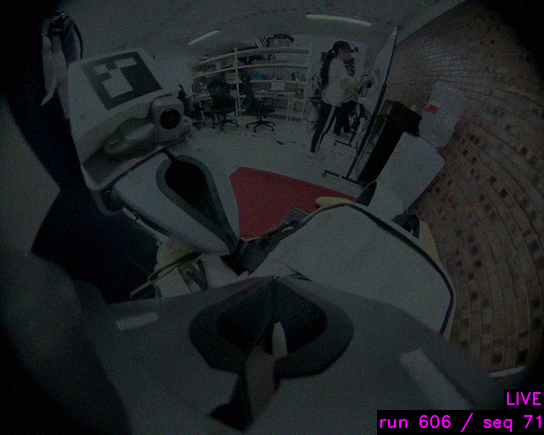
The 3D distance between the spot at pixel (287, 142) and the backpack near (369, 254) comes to 91 in.
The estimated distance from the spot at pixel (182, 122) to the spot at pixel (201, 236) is 4 in.
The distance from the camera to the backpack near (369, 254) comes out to 6 in.
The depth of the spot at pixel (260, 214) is 10 in.
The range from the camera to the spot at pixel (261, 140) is 83 in.
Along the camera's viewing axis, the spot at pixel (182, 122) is 3 in out.
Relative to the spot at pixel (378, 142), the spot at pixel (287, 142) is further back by 40 in.
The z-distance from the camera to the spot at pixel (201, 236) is 4 in.
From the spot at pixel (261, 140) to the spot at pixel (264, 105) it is 35 in.
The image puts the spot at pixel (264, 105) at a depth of 85 in.
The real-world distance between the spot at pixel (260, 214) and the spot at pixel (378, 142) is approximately 61 in.
